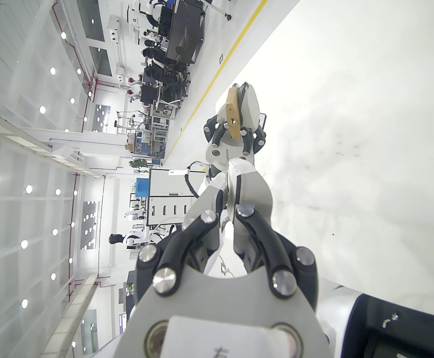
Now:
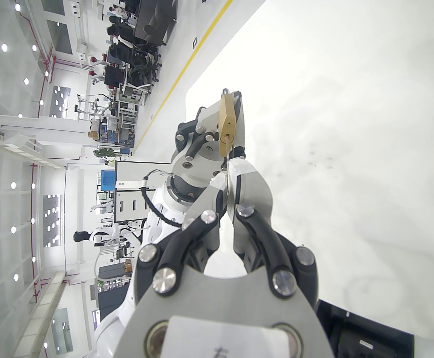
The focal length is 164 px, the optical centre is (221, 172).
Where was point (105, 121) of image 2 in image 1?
[140, 135]
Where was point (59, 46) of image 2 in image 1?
[100, 69]
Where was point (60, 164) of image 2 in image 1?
[99, 173]
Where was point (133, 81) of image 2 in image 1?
[165, 98]
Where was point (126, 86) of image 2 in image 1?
[159, 102]
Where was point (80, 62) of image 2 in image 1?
[119, 83]
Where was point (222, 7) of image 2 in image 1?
[247, 23]
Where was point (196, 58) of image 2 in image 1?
[222, 73]
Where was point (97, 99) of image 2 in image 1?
[133, 115]
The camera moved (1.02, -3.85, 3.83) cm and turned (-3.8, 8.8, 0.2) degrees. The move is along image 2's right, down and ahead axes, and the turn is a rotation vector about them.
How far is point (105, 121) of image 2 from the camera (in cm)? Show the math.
In image 1: (140, 135)
Lens distortion: too large to triangulate
Depth ≈ 477.8 cm
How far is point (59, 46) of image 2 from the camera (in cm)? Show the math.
In image 1: (100, 69)
Lens distortion: too large to triangulate
Depth ≈ 446.4 cm
